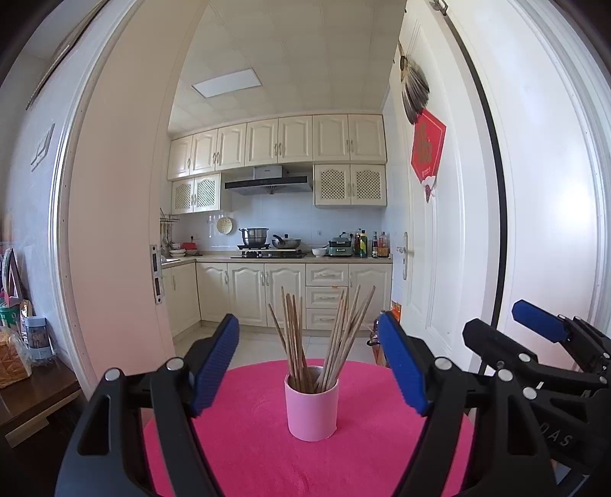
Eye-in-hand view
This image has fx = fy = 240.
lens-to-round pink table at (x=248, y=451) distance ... 0.8ft
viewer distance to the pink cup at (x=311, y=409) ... 0.9ft
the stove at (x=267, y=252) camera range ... 8.1ft
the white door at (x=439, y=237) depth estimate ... 2.4ft
